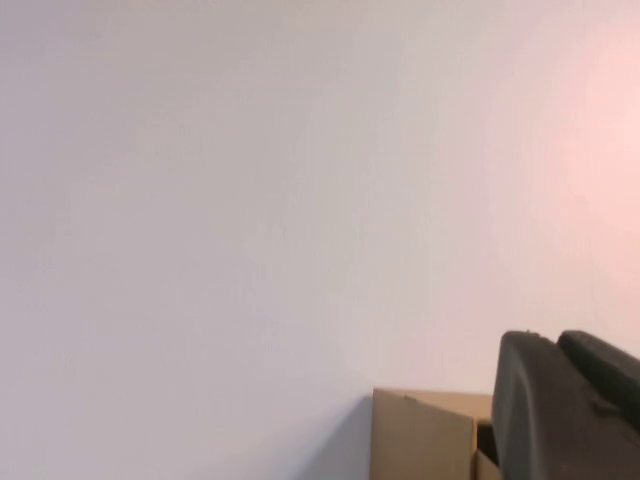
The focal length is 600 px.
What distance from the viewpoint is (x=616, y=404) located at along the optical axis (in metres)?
0.087

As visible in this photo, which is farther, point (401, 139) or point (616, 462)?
point (401, 139)

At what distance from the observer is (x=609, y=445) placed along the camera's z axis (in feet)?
0.246

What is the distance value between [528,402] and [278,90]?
295mm

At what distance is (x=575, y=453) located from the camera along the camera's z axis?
0.073 meters

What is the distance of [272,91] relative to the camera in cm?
35.6

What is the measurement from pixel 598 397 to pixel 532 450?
0.058 ft

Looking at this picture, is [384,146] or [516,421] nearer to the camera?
[516,421]

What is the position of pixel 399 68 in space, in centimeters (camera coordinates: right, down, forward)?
(5.2, -11.0, 37.1)

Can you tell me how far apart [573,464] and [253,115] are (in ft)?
1.004

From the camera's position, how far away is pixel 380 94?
366 millimetres

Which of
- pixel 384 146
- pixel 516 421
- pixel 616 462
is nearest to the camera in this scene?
pixel 616 462

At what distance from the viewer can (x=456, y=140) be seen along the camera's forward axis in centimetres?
36.7

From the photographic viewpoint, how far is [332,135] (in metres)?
0.356

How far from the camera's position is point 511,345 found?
109 millimetres

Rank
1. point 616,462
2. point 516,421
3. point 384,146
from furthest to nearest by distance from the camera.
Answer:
point 384,146 → point 516,421 → point 616,462

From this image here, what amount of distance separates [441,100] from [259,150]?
0.116 meters

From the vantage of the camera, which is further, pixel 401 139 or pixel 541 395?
pixel 401 139

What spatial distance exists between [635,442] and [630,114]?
0.365 metres

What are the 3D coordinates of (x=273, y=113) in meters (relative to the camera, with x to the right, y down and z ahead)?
(-0.024, -0.079, 0.354)

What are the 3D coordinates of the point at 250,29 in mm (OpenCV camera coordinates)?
(-38, -130, 363)

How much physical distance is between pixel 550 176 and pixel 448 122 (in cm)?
7.0

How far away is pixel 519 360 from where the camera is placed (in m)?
0.102
